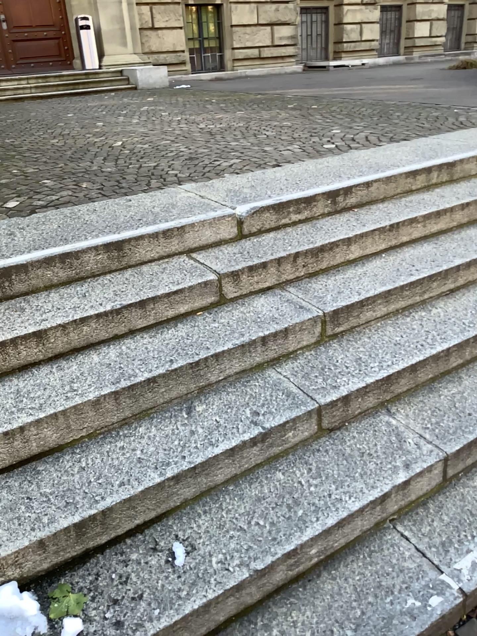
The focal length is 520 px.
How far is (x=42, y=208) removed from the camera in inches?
113

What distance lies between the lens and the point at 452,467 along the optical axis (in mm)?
1945

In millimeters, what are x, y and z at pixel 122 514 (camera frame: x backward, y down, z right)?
(-1600, 620, -353)

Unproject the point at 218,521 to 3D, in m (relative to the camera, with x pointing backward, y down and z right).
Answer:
(-1.64, 0.66, -0.06)

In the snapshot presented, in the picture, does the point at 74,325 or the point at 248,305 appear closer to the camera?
the point at 74,325

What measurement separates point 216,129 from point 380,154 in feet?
6.17

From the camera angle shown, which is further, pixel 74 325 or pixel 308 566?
pixel 74 325

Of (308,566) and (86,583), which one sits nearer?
(86,583)

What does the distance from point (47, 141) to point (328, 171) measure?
2.83 metres

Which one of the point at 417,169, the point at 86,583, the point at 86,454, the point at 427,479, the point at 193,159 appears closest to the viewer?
the point at 86,583

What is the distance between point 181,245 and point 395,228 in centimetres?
120

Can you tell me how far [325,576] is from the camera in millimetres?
1612

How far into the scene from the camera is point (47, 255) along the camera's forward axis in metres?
2.21

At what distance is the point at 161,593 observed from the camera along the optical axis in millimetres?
1434

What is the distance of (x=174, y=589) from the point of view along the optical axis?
4.74ft

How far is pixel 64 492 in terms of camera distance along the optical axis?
160cm

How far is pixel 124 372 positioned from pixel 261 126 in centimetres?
367

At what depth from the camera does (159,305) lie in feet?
7.19

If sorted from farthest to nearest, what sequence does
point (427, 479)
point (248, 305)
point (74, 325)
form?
point (248, 305), point (74, 325), point (427, 479)

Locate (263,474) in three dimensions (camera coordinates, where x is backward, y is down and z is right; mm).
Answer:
(-1813, 565, 90)

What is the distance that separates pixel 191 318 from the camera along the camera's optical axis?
2.23 metres

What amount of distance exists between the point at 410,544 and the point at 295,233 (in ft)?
5.06

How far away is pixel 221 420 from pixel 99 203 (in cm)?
158
